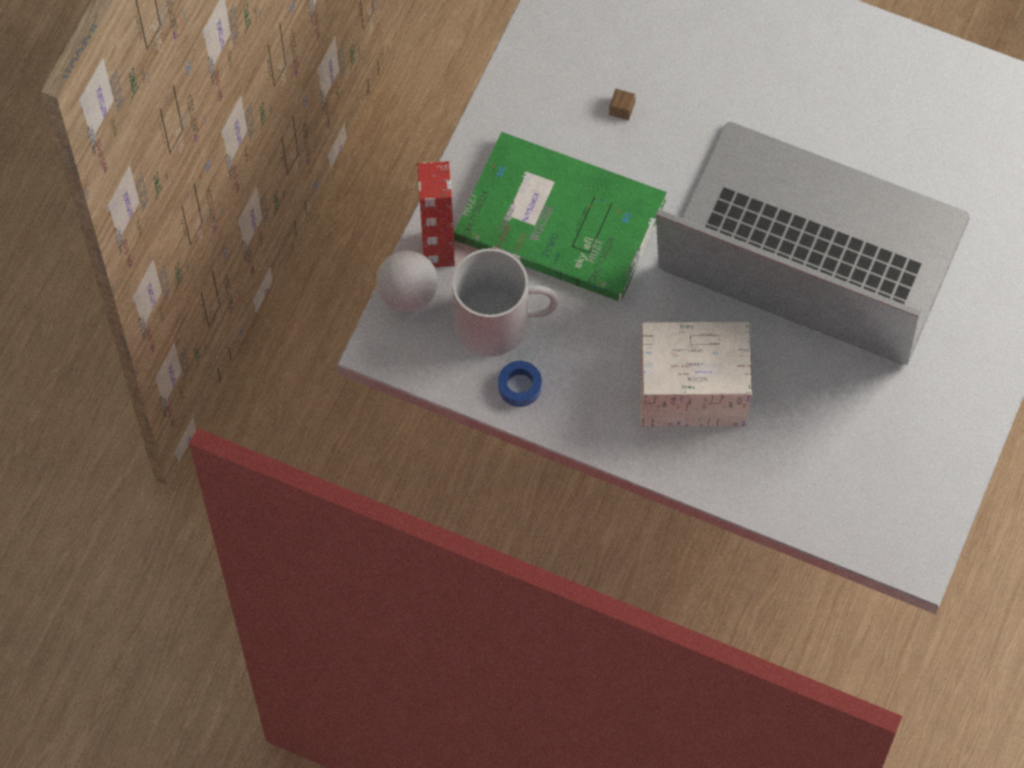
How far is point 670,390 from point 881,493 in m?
0.29

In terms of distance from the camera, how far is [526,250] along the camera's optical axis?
3776 mm

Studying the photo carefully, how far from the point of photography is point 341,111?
454.4 centimetres

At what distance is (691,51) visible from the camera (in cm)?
391.1

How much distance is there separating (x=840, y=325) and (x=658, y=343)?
228 millimetres

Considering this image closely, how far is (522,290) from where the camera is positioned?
12.190 ft

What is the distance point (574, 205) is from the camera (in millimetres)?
3800

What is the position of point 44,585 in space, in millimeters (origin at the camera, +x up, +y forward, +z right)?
(-285, 4349, -662)

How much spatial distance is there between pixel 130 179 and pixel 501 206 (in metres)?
0.46

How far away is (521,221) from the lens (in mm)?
3791

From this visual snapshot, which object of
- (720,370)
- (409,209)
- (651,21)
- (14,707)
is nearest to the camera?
(720,370)

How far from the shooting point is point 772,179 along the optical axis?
3825 mm

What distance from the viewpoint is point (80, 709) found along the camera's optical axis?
427.6 cm

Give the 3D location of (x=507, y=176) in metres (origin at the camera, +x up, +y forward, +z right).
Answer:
(0.258, 3.816, -0.006)

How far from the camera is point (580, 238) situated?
148.90 inches

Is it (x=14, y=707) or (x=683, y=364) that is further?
(x=14, y=707)

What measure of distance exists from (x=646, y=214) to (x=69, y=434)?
1071 mm

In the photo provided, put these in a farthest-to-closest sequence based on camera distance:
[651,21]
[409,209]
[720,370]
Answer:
[409,209]
[651,21]
[720,370]

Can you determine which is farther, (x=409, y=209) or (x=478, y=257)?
(x=409, y=209)

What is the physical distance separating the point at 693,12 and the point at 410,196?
2.584 ft

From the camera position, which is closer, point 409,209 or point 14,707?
point 14,707

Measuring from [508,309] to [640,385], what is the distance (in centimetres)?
19.5

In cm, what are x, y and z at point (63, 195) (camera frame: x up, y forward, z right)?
(28.2, 459.5, -67.1)
